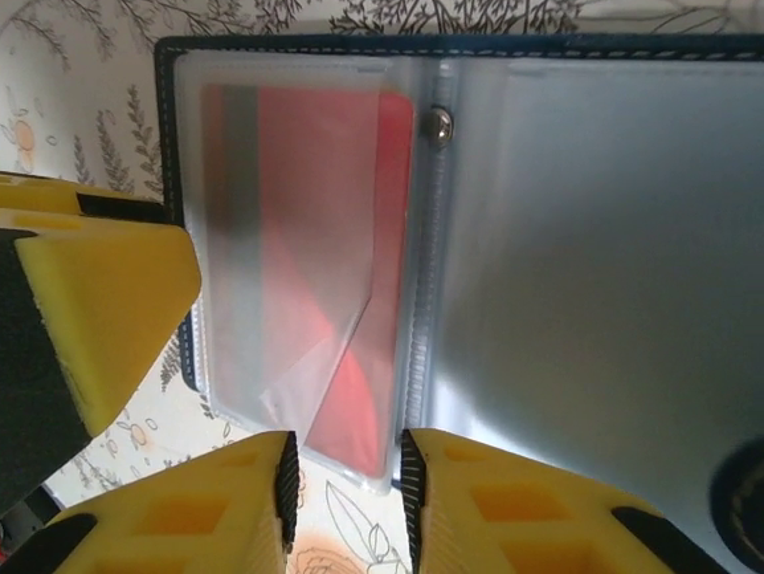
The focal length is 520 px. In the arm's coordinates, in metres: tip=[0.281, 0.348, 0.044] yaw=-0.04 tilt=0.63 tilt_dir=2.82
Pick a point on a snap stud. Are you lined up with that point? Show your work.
Snap stud: at (441, 126)
Going straight down, the gripper lands at: (406, 400)
Gap right in the image ≈ 0.006 m
Gap up in the image ≈ 0.056 m
Image right, in the arm's axes = (cos(yaw), sin(yaw)) = (cos(-0.04), sin(-0.04)) = (0.999, -0.040)
Image up, in the arm's axes = (-sin(yaw), cos(yaw)) = (0.040, 0.999)
Move = gap right × image right + gap up × image up = 0.006 × (0.999, -0.040) + 0.056 × (0.040, 0.999) = (0.008, 0.056) m
Goal = tip + move = (0.281, 0.348) + (0.008, 0.056) = (0.289, 0.404) m
Length of the move = √(0.008² + 0.056²) = 0.057 m
Lined up (within 0.02 m)? 0.057 ≥ 0.02, so no
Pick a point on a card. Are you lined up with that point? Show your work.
Card: at (314, 203)
Going straight down, the gripper lands at: (406, 400)
Gap right in the image ≈ -0.021 m
Gap up in the image ≈ 0.041 m
Image right, in the arm's axes = (cos(yaw), sin(yaw)) = (cos(-0.04), sin(-0.04)) = (0.999, -0.040)
Image up, in the arm's axes = (-sin(yaw), cos(yaw)) = (0.040, 0.999)
Move = gap right × image right + gap up × image up = -0.021 × (0.999, -0.040) + 0.041 × (0.040, 0.999) = (-0.019, 0.042) m
Goal = tip + move = (0.281, 0.348) + (-0.019, 0.042) = (0.262, 0.390) m
Length of the move = √((-0.019)² + 0.042²) = 0.046 m
Lined up (within 0.02 m)? 0.046 ≥ 0.02, so no
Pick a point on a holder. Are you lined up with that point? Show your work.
Holder: at (314, 44)
Going straight down, the gripper lands at: (406, 400)
Gap right in the image ≈ -0.025 m
Gap up in the image ≈ 0.073 m
Image right, in the arm's axes = (cos(yaw), sin(yaw)) = (cos(-0.04), sin(-0.04)) = (0.999, -0.040)
Image up, in the arm's axes = (-sin(yaw), cos(yaw)) = (0.040, 0.999)
Move = gap right × image right + gap up × image up = -0.025 × (0.999, -0.040) + 0.073 × (0.040, 0.999) = (-0.022, 0.074) m
Goal = tip + move = (0.281, 0.348) + (-0.022, 0.074) = (0.259, 0.422) m
Length of the move = √((-0.022)² + 0.074²) = 0.077 m
Lined up (within 0.02 m)? 0.077 ≥ 0.02, so no
